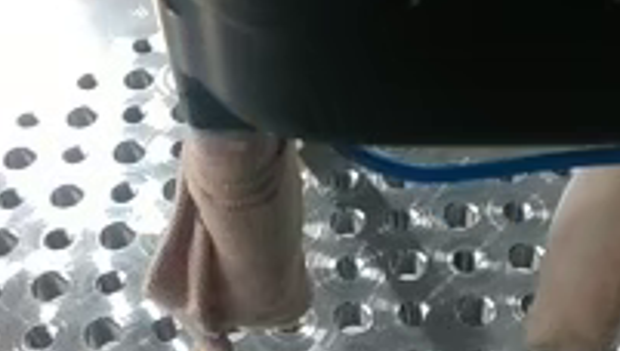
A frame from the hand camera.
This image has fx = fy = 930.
camera-to-point at x=516, y=223 distance (mm): 228
the point at x=47, y=69 rearward offset from the point at x=100, y=220 (mm): 40
depth to the point at x=393, y=213 (mm): 233
the point at x=461, y=250 observed depth (mm): 224
Euclidean distance the point at x=461, y=250 to the point at x=516, y=223 (mm): 17
camera-to-point at x=69, y=201 distance (mm): 245
measured depth of the point at x=94, y=330 (mm): 218
